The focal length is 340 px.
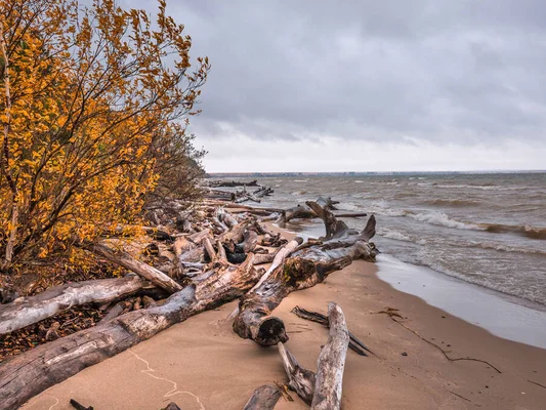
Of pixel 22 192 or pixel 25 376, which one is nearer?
pixel 25 376

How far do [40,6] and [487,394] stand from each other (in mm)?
6202

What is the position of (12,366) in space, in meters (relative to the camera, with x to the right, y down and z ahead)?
(-2.09, 1.30, 2.80)

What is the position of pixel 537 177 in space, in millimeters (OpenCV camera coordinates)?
(59644, -6123, 74173)

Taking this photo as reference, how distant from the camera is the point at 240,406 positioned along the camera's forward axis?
112 inches

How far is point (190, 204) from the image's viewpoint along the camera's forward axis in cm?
1218

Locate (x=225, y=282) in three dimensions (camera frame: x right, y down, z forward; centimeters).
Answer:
(-72, 119, 522)

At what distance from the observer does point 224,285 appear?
5.19m

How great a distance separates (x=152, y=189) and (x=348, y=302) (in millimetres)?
3953

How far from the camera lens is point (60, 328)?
4056mm

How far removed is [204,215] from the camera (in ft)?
44.6

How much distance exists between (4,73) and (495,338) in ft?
22.9

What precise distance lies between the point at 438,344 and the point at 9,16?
6.37m

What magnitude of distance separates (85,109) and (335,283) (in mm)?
5775

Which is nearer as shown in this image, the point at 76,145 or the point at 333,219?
the point at 76,145

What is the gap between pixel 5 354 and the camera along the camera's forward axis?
135 inches

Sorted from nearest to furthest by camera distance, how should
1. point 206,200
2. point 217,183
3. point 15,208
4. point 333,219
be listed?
point 15,208 < point 333,219 < point 206,200 < point 217,183

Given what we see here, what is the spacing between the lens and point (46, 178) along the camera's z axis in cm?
455

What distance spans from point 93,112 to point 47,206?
1.20m

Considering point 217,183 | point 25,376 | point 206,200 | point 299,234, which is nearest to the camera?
point 25,376

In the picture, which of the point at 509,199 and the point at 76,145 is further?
the point at 509,199

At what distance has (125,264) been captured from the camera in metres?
4.98

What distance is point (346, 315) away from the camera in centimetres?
551
